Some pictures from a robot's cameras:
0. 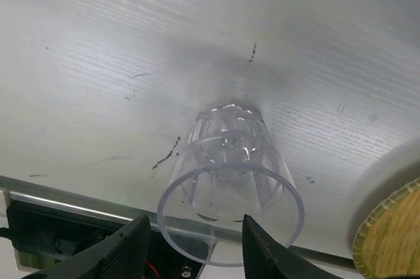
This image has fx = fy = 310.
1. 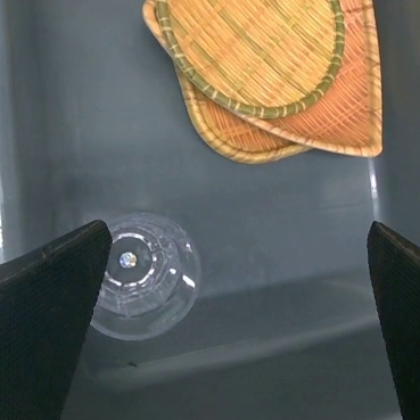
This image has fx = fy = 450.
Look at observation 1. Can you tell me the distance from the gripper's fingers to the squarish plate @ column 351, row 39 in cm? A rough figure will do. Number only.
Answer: 33
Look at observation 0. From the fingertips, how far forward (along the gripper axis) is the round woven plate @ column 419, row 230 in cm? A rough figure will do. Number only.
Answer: 7
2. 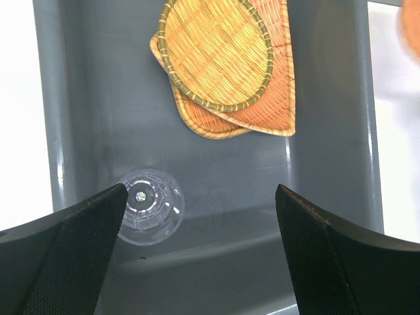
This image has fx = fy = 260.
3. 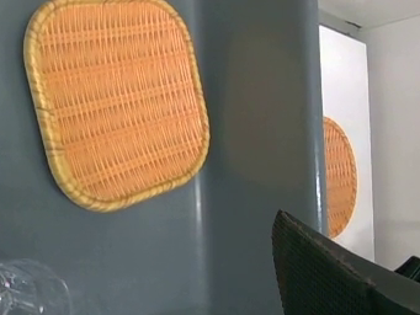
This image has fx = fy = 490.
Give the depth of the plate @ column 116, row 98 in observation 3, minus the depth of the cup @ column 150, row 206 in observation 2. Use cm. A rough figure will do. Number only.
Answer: 11
